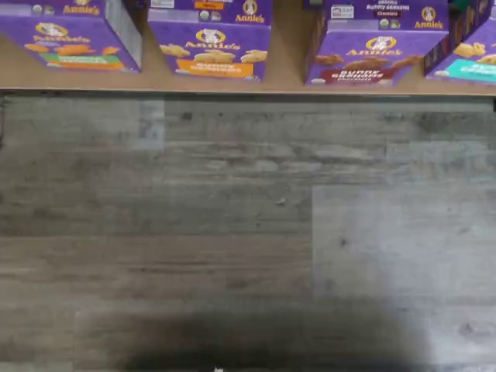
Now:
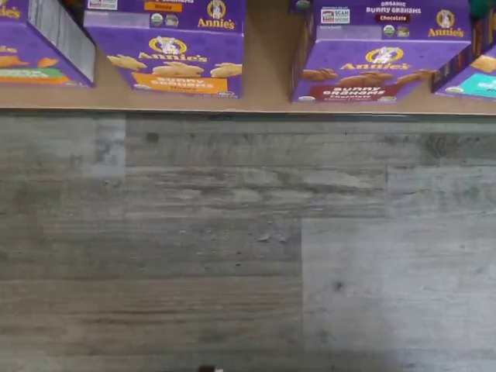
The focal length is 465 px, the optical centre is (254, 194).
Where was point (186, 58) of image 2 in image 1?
[223, 46]
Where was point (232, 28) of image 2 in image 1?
[262, 21]
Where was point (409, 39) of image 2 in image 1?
[400, 30]
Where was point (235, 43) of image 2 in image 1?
[264, 33]
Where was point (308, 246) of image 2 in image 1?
[318, 209]
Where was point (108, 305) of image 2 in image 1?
[150, 257]
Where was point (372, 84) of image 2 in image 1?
[372, 68]
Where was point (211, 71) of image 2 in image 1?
[242, 57]
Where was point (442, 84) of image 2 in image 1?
[431, 68]
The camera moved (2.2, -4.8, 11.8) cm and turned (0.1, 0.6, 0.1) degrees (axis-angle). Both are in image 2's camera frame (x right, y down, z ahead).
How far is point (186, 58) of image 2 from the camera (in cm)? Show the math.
Match in image 1: (223, 46)
Lens distortion: small
Without the rotation = (223, 46) rotated by (-0.1, -0.6, -0.1) degrees = (218, 47)
Parallax in x = 218 − 186 = 32 px
Pixels from centre = 218 − 254 = -36 px
Depth = (focal length × move right − pixels from centre × move ahead) ÷ parallax = (465 × 2.2 − (-36) × 11.8) ÷ 32 = (1023 − (-424.8)) ÷ 32 = 1447.8 ÷ 32 = 45.2 cm
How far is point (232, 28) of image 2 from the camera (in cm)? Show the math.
Match in image 1: (262, 21)
Lens distortion: small
Without the rotation = (262, 21) rotated by (-0.1, -0.6, -0.1) degrees = (257, 22)
Parallax in x = 257 − 232 = 25 px
Pixels from centre = 257 − 254 = 3 px
Depth = (focal length × move right − pixels from centre × move ahead) ÷ parallax = (465 × 2.2 − 3 × 11.8) ÷ 25 = (1023 − 35.4) ÷ 25 = 987.6 ÷ 25 = 39.5 cm
